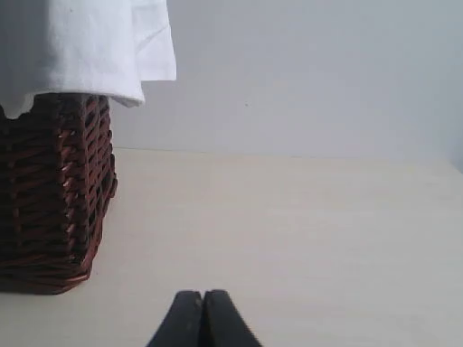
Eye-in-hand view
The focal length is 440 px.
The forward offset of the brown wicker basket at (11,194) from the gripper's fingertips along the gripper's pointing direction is 25.2 centimeters.
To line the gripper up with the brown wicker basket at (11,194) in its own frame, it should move 15.5 centimeters left and 5.3 centimeters down.
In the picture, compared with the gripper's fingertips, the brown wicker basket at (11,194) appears higher.
